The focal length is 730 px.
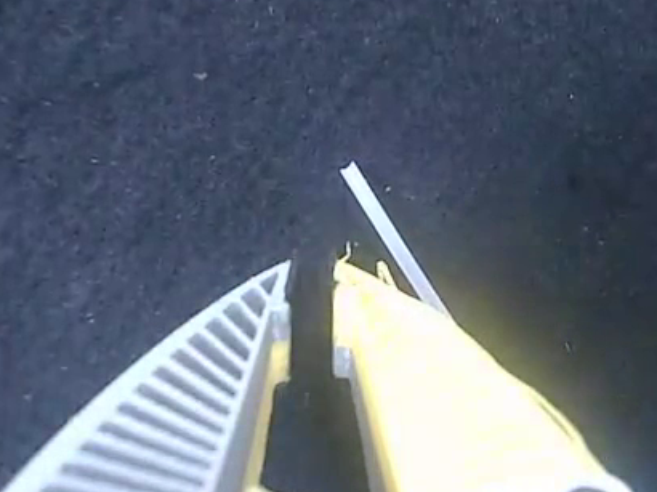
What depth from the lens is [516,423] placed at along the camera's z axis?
0.303 ft

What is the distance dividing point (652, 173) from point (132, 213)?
0.367 feet

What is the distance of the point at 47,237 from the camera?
14.3cm

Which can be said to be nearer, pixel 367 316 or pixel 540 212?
pixel 367 316

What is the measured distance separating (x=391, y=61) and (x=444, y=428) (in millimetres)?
85

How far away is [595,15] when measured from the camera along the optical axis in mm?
157

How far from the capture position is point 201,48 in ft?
0.480

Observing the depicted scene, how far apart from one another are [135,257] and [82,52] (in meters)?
0.041

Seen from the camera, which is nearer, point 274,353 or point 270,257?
point 274,353

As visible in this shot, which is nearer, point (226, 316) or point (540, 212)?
point (226, 316)

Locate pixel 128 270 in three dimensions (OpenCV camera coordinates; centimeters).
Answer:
(-3.8, 0.4, 14.5)

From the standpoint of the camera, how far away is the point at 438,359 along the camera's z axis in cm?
10.5

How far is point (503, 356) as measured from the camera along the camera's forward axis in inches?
6.05

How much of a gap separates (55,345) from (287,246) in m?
0.047

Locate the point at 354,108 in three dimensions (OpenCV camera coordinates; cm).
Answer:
(0.5, -2.9, 15.0)

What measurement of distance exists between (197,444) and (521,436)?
3.9cm

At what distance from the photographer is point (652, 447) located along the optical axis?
158 mm

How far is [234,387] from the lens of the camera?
10.2cm

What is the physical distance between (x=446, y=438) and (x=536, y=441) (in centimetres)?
1.1

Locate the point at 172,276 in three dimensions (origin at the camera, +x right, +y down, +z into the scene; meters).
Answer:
(-0.030, 0.006, 0.145)

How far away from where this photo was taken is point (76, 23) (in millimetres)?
143
